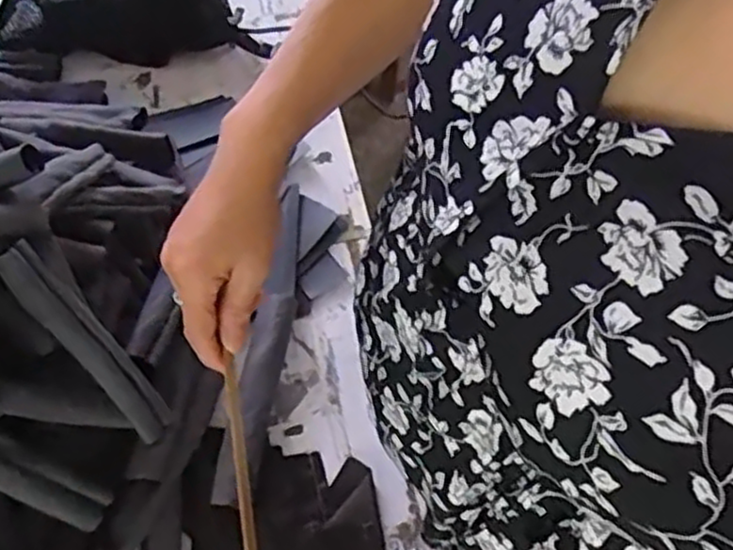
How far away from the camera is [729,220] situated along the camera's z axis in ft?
0.705

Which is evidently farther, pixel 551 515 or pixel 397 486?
pixel 397 486

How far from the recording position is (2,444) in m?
0.517

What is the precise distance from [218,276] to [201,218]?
0.038 meters

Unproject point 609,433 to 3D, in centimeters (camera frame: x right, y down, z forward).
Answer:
(7.8, 5.1, 25.1)

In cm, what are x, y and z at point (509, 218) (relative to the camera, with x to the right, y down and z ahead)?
(5.1, -2.1, 27.2)

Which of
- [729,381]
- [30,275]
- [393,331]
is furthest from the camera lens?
[30,275]

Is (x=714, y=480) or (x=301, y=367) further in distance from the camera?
(x=301, y=367)

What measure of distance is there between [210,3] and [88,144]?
27.7 centimetres

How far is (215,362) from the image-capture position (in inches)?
18.84

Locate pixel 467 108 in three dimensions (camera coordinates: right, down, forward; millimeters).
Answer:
(38, -64, 287)

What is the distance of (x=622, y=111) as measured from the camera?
23.2cm

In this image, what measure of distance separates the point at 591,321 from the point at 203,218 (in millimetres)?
272

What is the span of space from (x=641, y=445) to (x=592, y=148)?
0.313 ft

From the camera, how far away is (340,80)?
468 millimetres

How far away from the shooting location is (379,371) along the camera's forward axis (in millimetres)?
460

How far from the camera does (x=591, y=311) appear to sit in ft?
0.831

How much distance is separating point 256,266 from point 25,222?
7.76 inches

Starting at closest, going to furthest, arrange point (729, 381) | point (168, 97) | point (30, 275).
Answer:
point (729, 381) → point (30, 275) → point (168, 97)

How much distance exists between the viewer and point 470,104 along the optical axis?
28.6cm

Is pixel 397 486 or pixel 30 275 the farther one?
pixel 397 486

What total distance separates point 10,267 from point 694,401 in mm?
432

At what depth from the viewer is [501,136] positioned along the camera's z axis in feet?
0.903
